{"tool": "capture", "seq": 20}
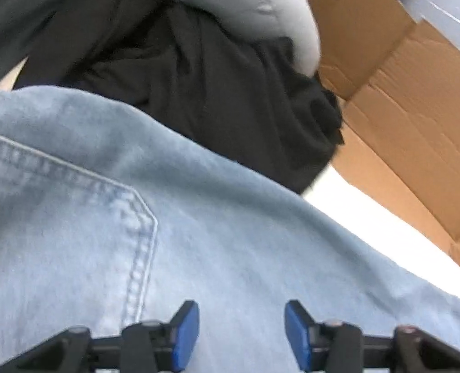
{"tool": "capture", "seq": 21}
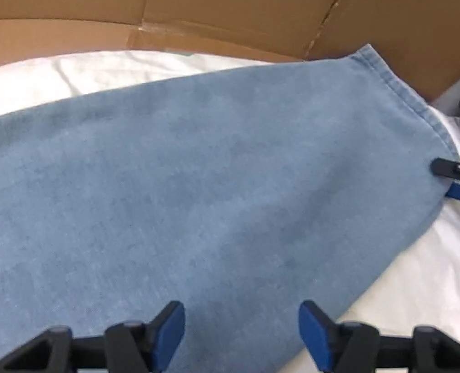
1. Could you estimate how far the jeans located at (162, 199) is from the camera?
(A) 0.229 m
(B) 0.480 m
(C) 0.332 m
A
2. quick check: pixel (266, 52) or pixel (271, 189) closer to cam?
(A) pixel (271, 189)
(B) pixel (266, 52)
A
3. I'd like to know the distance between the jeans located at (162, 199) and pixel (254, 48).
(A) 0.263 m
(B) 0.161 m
A
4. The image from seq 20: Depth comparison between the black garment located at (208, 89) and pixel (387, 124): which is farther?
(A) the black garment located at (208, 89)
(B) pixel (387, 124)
B
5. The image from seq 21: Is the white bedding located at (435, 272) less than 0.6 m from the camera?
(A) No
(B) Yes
B
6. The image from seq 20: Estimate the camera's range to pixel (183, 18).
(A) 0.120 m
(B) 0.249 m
B
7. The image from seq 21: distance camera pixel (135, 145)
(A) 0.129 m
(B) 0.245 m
B
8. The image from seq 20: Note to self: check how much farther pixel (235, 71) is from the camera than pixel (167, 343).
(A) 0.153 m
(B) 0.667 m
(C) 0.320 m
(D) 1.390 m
A
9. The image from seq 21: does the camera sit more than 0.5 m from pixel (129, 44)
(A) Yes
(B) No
B
